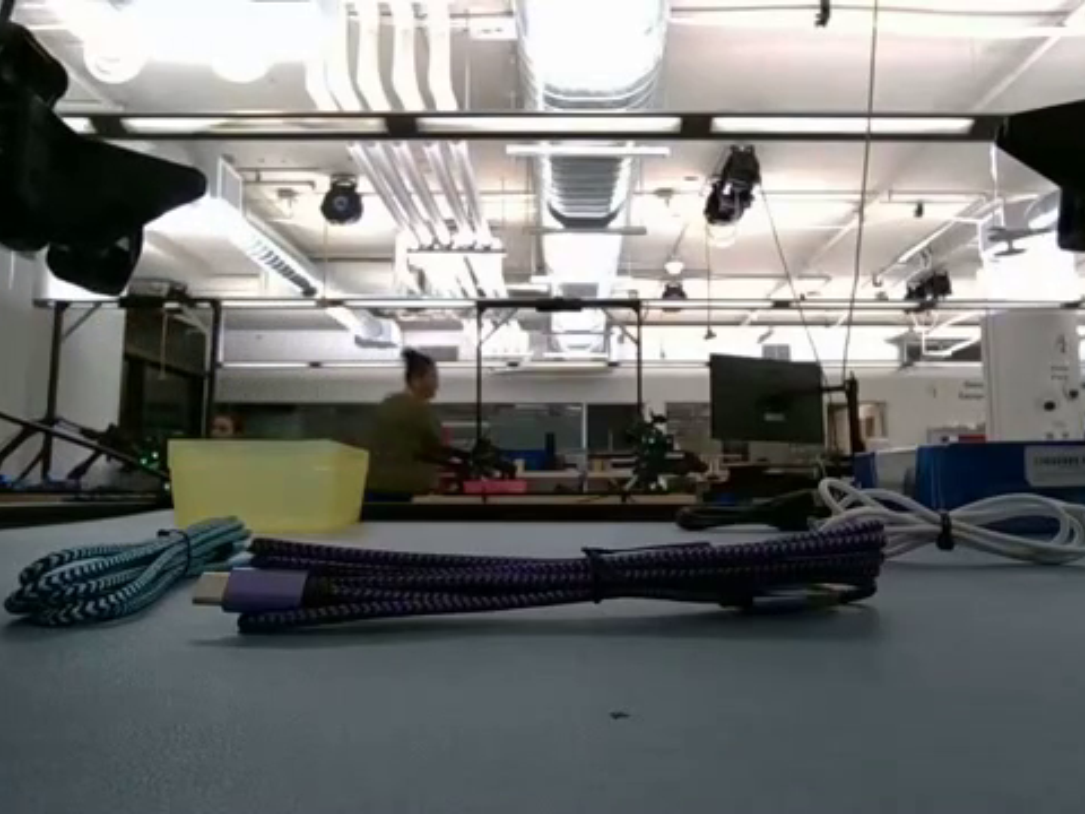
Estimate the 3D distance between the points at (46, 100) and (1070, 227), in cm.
60.2
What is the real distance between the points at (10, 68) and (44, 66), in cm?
2.2
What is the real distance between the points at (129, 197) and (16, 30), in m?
0.100
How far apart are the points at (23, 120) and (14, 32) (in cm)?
6.0
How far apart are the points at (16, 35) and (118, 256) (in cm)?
13.0
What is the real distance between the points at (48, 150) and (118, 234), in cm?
4.7
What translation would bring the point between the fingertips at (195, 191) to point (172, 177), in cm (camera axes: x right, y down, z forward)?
-0.8, -0.5, -0.7
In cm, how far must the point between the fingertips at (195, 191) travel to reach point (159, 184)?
1.6
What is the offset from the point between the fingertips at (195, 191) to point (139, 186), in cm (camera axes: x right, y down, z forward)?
-2.2, 0.2, -1.3
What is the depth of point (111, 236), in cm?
38.7
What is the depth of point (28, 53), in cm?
38.0
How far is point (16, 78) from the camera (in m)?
0.379
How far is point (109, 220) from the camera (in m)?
0.380
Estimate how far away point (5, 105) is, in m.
0.379
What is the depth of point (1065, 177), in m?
0.383
